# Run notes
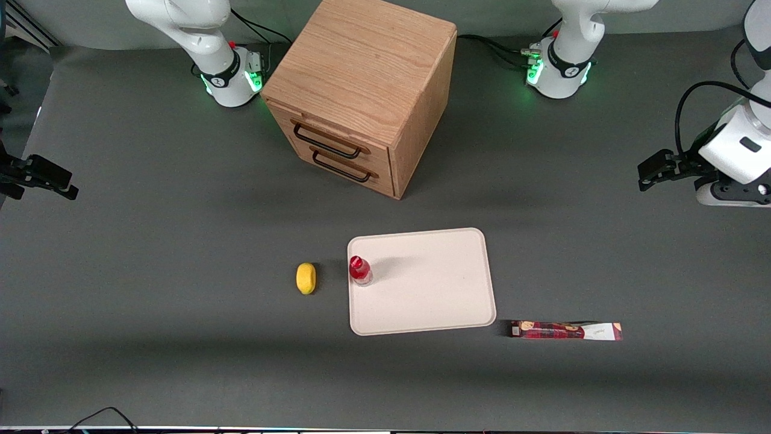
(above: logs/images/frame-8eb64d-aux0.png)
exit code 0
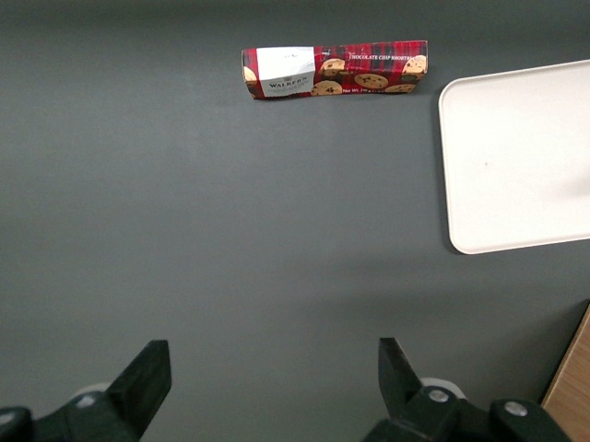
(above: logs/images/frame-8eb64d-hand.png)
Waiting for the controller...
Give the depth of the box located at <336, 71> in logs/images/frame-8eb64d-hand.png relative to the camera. ~0.471m
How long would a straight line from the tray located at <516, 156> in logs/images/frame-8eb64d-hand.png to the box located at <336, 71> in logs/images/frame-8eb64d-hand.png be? ~0.307m
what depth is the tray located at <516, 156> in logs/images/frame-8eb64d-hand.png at ~0.540m
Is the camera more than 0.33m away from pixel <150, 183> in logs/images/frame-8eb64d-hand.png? yes
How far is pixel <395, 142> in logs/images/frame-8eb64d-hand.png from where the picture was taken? ~0.541m
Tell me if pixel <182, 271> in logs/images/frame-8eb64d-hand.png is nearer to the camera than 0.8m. yes
